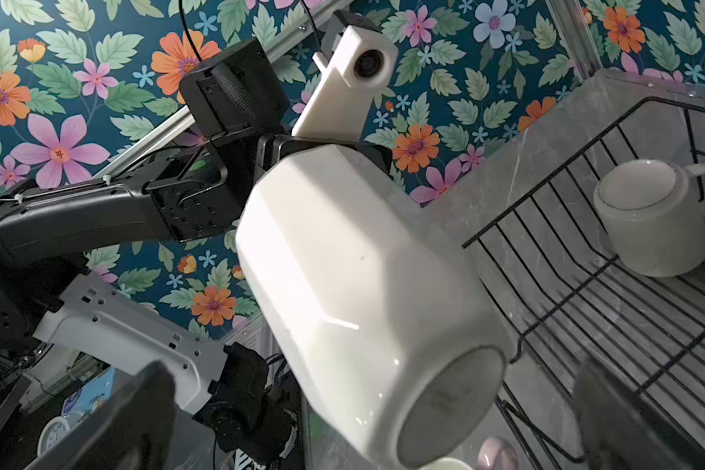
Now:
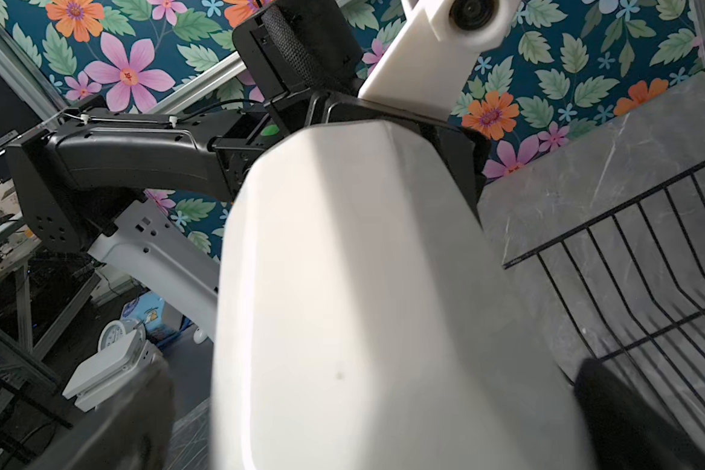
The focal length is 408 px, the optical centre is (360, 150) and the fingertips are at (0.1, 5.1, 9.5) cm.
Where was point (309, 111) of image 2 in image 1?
[259, 150]
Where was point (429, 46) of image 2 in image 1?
[343, 91]
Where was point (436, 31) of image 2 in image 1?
[347, 81]
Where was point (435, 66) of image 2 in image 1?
[347, 105]
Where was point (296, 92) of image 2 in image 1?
[235, 132]
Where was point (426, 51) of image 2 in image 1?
[341, 95]
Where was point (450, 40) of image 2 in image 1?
[357, 86]
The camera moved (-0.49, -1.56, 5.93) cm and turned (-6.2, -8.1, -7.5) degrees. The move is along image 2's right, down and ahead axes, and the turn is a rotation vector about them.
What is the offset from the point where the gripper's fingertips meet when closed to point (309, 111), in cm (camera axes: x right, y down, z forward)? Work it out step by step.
Match in image 1: (259, 150)
Lens distortion: small, but non-square pixels can throw off triangulation
Depth by eye ≈ 22.2 cm
Right of the camera = (x - centre x) × depth / focal length = (309 - 360) × 22.2 / 408 = -2.8 cm
Down from the camera = (y - centre y) × depth / focal length = (111 - 150) × 22.2 / 408 = -2.1 cm
From the fingertips = (right, down, depth) - fingertips = (-2.8, -2.1, 22.2) - (0.1, 5.1, 9.5) = (-2.9, -7.2, 12.7) cm
If I closed now, would that point be between the fingertips? no
